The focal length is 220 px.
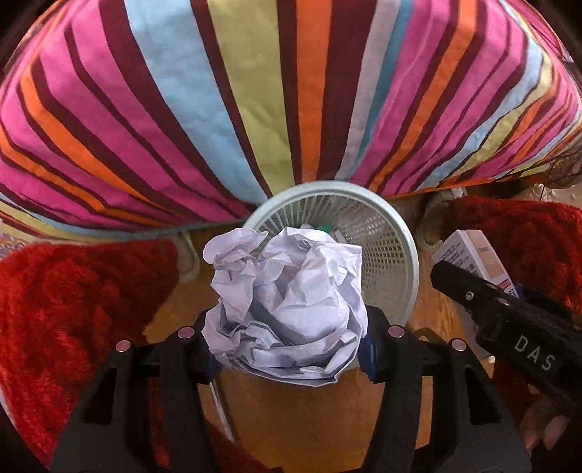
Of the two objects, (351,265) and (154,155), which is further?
(154,155)

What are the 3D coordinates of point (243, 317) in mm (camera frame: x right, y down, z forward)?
(-18, 31, 81)

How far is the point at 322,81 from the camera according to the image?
10.8cm

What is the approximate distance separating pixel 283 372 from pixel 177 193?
0.628 ft

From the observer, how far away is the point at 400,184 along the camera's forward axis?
1.018ft

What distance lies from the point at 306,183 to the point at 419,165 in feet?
0.484

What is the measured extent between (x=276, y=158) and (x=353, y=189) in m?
0.122

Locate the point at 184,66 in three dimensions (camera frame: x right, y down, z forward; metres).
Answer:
(-0.054, -0.086, 0.079)

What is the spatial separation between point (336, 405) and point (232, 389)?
0.926ft

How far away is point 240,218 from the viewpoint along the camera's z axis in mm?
334

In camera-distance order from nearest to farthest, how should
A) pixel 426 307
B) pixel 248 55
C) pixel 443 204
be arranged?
1. pixel 248 55
2. pixel 443 204
3. pixel 426 307

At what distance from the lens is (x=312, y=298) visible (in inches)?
3.12

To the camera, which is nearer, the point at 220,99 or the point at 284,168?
the point at 220,99

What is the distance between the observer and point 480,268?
0.089 m

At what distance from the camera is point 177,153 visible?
142 mm

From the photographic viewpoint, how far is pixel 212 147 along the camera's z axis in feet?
0.480

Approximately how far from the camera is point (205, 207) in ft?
0.826
